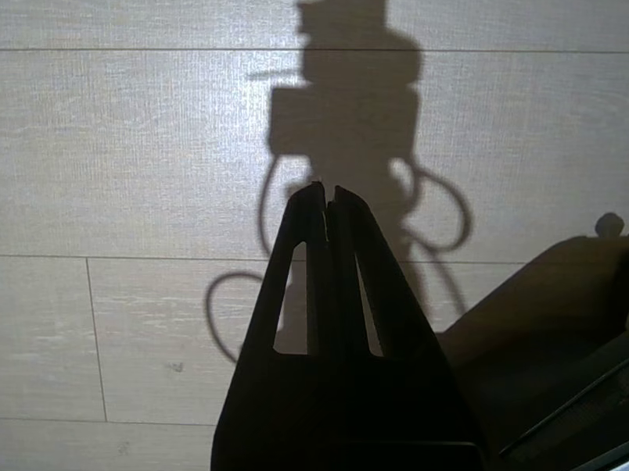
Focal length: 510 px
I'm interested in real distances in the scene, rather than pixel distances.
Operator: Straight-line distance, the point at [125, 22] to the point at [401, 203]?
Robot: roughly 29.9 centimetres
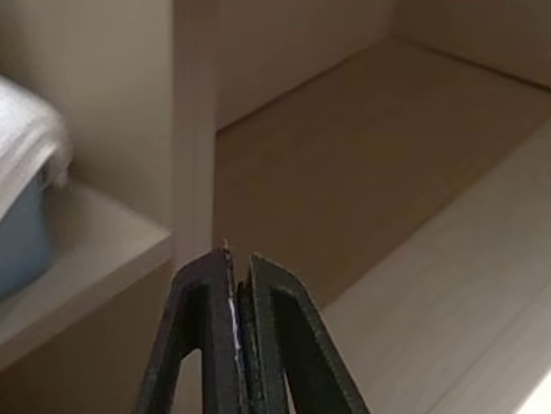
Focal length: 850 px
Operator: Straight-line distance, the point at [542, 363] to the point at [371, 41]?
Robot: roughly 84.6 centimetres
